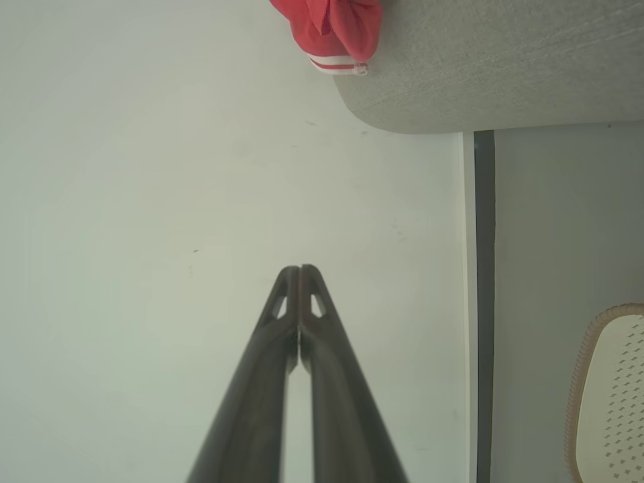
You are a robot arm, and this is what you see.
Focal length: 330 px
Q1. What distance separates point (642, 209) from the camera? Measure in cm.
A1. ~38.0 cm

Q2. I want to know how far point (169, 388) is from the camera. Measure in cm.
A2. ~46.8 cm

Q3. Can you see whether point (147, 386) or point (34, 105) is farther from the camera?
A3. point (147, 386)

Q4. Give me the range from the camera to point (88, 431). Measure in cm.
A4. ~45.5 cm

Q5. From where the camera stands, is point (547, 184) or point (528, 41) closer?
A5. point (528, 41)

